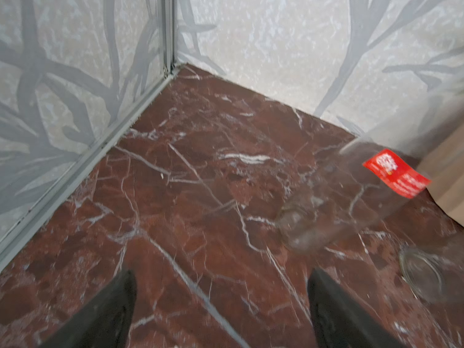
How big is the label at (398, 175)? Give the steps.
Real size: about 4.7 cm
Endpoints: (373, 156), (420, 191)
Size in pixels = sqrt((420 - 373)^2 + (191 - 156)^2) = 59 px
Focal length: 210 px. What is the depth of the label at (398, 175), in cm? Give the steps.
Distance = focal length * real size / size in pixels = 210 * 4.7 / 59 = 16.7 cm
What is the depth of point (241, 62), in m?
0.48
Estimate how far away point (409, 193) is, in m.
0.16
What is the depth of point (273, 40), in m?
0.43
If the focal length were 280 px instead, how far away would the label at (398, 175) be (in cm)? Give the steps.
Distance = focal length * real size / size in pixels = 280 * 4.7 / 59 = 22.3 cm
